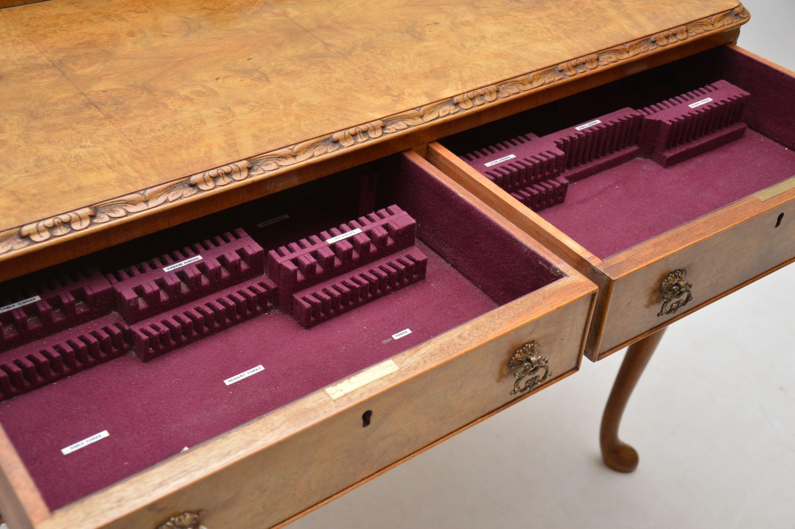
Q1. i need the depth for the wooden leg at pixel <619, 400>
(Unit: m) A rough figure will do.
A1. 2.2 meters

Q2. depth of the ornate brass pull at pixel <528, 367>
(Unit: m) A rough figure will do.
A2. 1.5 meters

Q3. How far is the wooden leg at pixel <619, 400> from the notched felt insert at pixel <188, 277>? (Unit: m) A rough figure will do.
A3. 0.9 meters

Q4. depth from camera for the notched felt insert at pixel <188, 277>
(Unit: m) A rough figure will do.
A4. 1.5 meters

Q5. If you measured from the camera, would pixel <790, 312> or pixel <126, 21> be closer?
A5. Pixel <126, 21>

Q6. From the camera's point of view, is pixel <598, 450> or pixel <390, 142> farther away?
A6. Pixel <598, 450>

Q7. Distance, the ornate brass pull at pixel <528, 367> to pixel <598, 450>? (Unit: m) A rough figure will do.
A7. 0.9 meters

